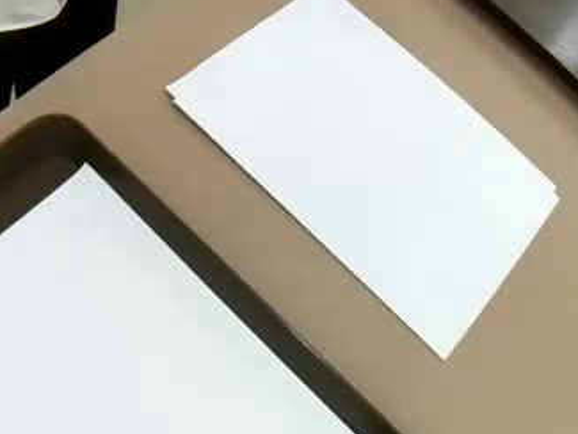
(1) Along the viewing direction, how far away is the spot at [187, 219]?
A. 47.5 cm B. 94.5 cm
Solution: A.
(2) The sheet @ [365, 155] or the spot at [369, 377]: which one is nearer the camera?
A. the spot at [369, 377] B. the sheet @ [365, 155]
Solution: A.
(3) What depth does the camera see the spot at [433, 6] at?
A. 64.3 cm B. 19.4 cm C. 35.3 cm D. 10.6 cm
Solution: A.
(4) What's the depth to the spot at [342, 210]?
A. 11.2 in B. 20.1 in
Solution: B.
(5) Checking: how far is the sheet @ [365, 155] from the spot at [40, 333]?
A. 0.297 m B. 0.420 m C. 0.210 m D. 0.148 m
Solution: A.
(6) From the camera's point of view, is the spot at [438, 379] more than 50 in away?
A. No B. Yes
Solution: A.
